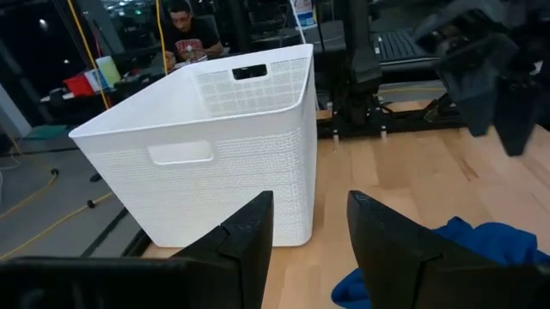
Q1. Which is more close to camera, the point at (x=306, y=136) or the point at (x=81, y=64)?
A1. the point at (x=306, y=136)

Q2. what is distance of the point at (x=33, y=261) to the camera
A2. approx. 3.6 centimetres

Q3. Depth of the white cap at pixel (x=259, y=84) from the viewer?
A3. not in view

